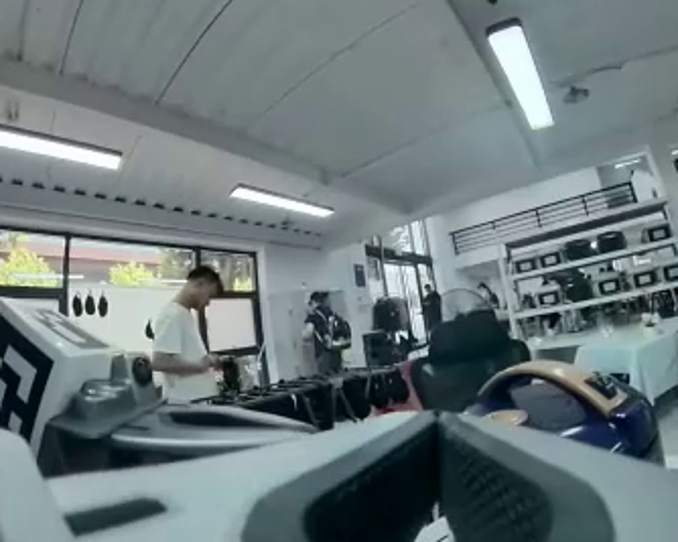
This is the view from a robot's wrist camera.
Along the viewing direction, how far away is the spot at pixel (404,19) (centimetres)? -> About 148.6 cm from the camera.
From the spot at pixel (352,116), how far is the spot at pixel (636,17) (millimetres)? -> I get 2294 mm.
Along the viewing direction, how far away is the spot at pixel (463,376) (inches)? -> The depth is 43.5 in.
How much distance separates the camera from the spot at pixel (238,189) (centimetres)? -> 286.3 cm from the camera.
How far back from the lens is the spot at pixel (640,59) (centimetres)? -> It's roughly 133.6 cm from the lens.
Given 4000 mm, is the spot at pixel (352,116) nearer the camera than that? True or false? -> True
